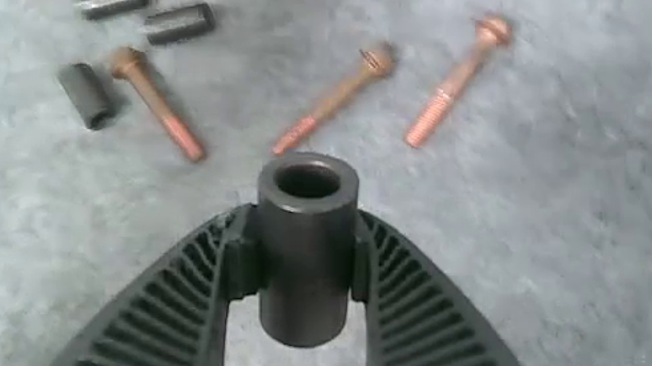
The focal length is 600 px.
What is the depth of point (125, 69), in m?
0.319
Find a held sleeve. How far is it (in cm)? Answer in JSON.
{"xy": [306, 241], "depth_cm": 11.4}
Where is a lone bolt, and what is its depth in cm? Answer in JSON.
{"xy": [157, 101], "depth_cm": 31.3}
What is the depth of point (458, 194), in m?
0.283
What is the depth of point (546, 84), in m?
0.289
